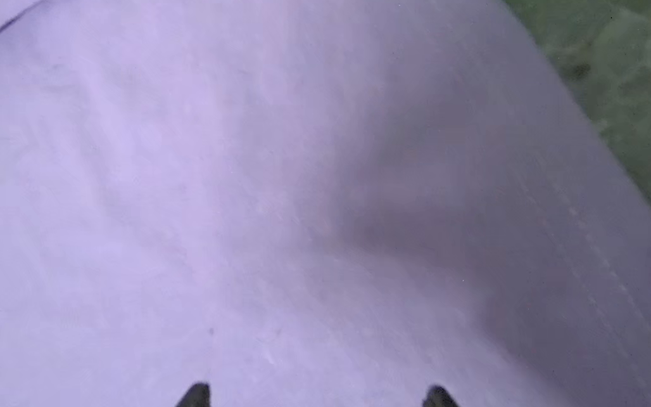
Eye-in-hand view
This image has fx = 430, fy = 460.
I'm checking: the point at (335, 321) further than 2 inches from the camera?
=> yep
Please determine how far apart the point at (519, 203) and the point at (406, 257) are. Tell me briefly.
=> approx 1.3 inches
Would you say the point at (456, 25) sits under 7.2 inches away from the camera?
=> yep
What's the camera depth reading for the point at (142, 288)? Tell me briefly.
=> 6.8 inches from the camera.
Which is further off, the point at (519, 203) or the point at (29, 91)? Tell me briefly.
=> The point at (29, 91) is the more distant one.
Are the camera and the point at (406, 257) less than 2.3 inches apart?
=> nope
